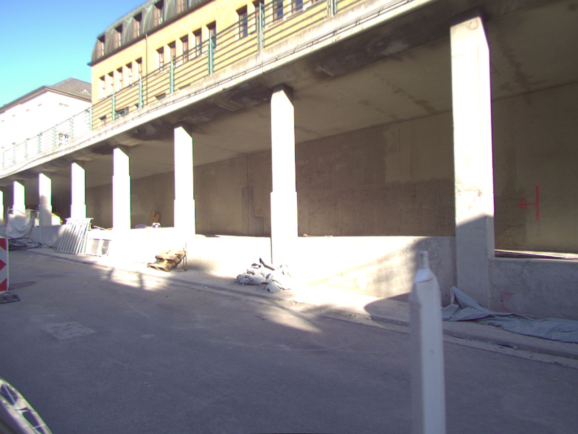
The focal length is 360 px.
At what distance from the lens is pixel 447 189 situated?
10352mm

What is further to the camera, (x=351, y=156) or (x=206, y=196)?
(x=206, y=196)

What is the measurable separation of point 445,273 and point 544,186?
5103mm

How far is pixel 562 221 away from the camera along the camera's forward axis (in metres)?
8.56

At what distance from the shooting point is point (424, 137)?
1083 centimetres

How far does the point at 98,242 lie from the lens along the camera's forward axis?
1449 cm

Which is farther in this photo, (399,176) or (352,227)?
(352,227)

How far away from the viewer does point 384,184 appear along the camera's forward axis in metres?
11.7

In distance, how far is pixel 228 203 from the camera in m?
16.8

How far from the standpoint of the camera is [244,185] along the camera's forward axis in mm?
16120

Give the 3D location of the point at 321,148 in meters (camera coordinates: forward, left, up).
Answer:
(13.35, -1.22, 2.47)

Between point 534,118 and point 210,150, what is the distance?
444 inches

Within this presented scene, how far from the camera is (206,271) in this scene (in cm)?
1008

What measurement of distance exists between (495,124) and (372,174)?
3.76 meters

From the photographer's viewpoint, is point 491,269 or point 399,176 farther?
point 399,176

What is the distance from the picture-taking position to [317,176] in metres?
13.5

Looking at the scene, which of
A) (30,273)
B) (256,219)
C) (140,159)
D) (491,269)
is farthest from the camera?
(140,159)

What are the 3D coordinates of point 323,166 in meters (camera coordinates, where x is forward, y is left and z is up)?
(13.32, -1.28, 1.82)

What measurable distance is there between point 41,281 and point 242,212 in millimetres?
8284

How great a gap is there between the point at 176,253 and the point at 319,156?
616 centimetres

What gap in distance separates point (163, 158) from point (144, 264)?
6.26 m

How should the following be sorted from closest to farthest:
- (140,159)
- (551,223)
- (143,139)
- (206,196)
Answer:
(551,223), (143,139), (140,159), (206,196)

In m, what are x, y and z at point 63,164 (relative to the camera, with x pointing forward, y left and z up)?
(17.05, 10.53, 2.37)
